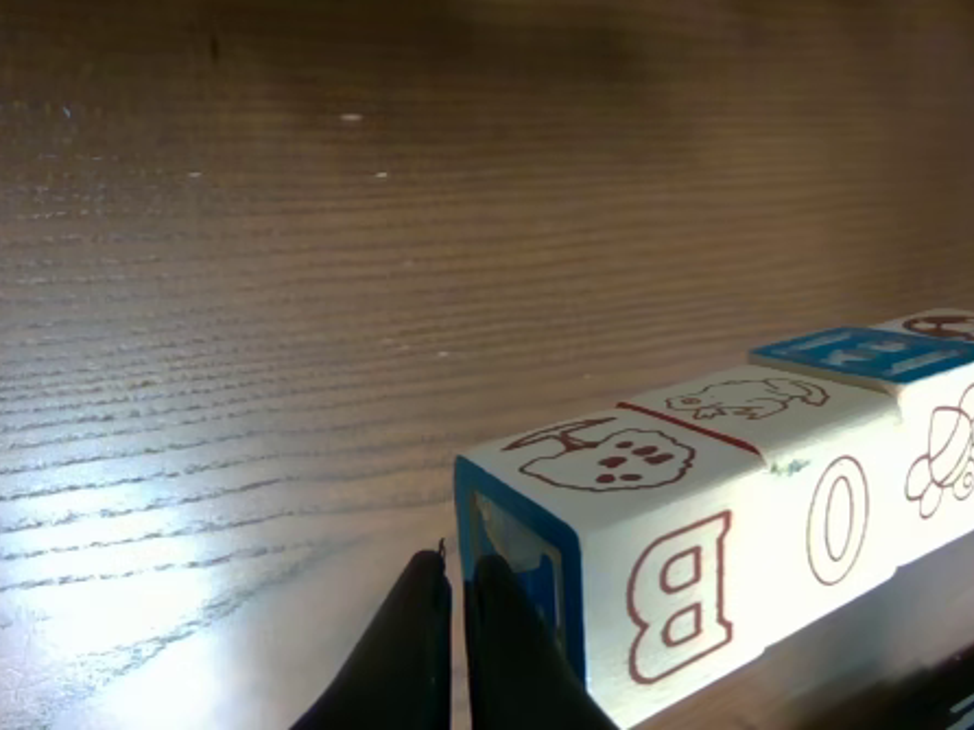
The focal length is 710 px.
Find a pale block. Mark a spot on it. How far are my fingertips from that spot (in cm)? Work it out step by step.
Where the fingertips would meet: pixel (455, 589), depth ~ 9.5 cm
Pale block: pixel (822, 427), depth ~ 10.3 cm
Ahead = object depth - fingertip depth = 10.3 - 9.5 = 0.8 cm
Right of the fingertips ~ 5.4 cm
Down from the fingertips ~ -2.1 cm
Total distance = sqrt(ahead**2 + right**2 + down**2) = sqrt(0.8**2 + 5.4**2 + (-2.1)**2) = 5.8 cm
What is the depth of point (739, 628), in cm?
9.7
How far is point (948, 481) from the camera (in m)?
0.12
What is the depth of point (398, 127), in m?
0.20
